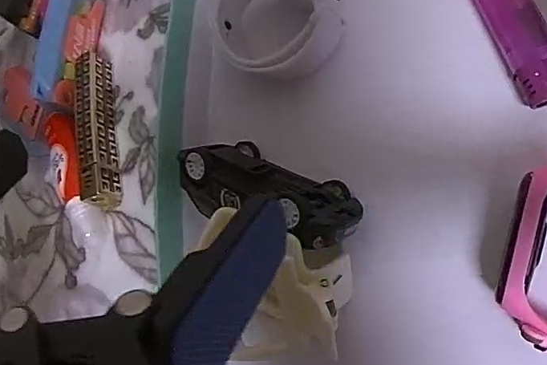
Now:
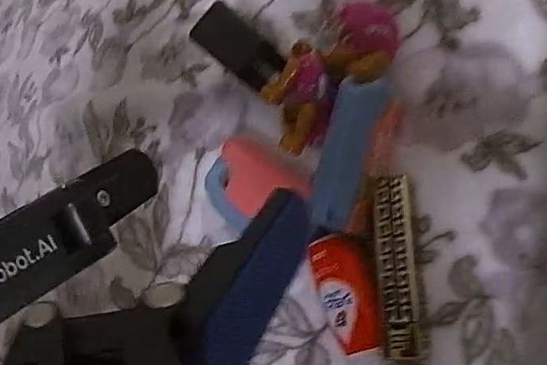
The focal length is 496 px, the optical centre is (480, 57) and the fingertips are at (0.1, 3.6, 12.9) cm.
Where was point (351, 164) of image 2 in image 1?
[53, 50]
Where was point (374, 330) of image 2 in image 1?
[76, 180]
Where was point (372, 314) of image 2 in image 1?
[75, 167]
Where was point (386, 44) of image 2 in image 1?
out of view
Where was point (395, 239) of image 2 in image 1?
[84, 102]
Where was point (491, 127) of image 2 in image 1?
[156, 2]
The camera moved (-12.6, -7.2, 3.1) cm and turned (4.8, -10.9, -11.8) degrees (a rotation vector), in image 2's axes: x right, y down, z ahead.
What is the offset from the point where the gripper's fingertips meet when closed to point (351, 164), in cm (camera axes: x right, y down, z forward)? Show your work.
In image 1: (53, 50)
Lens distortion: too large to triangulate
Depth by eye ≈ 19.4 cm
Right of the camera ≈ -5.3 cm
Down from the camera ≈ 4.4 cm
From the fingertips = (right, down, depth) - fingertips = (-5.3, 4.4, 19.4) - (0.1, 3.6, 12.9) = (-5.4, 0.8, 6.5) cm
Would closing now pinch that exact spot? no
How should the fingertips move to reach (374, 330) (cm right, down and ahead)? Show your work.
In image 1: (76, 180)
Lens distortion: too large to triangulate
Depth by eye ≈ 17.5 cm
Right of the camera ≈ -4.3 cm
Down from the camera ≈ 11.1 cm
From the fingertips = (right, down, depth) - fingertips = (-4.3, 11.1, 17.5) - (0.1, 3.6, 12.9) = (-4.4, 7.5, 4.6) cm
Would closing now pinch that exact spot? no
